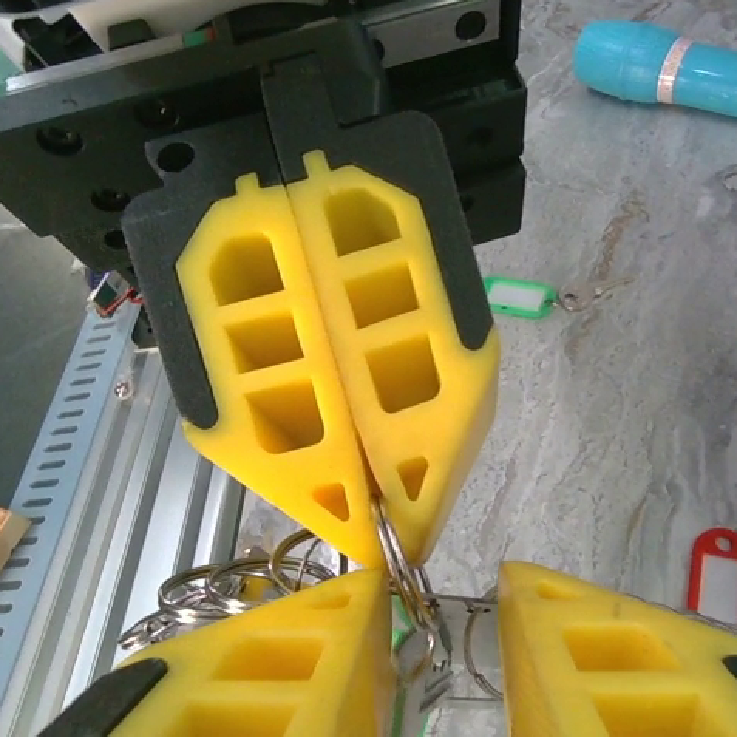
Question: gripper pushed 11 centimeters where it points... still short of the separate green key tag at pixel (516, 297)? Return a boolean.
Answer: True

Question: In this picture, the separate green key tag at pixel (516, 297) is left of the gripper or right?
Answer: My answer: right.

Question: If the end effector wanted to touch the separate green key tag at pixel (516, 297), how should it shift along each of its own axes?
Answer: Go 4.2 centimeters right, 3.3 centimeters down and 24.0 centimeters forward.

